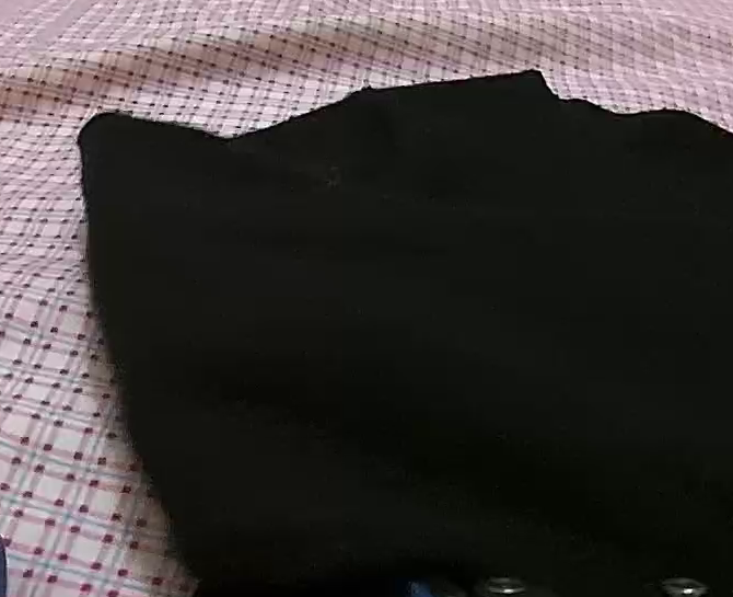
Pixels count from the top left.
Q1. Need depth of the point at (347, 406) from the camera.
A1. Approximately 6.4 inches.

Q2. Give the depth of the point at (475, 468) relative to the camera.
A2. Approximately 6.1 inches.

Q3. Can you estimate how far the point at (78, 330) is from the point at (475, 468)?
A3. Approximately 4.2 inches.

